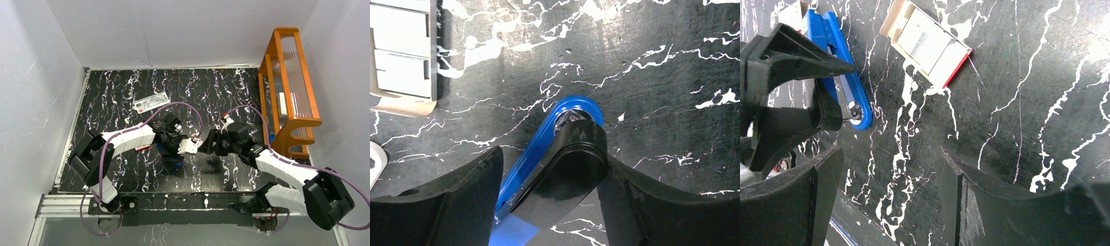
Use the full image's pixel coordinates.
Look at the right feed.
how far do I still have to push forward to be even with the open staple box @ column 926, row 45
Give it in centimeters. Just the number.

8.7

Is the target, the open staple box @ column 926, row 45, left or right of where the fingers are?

right

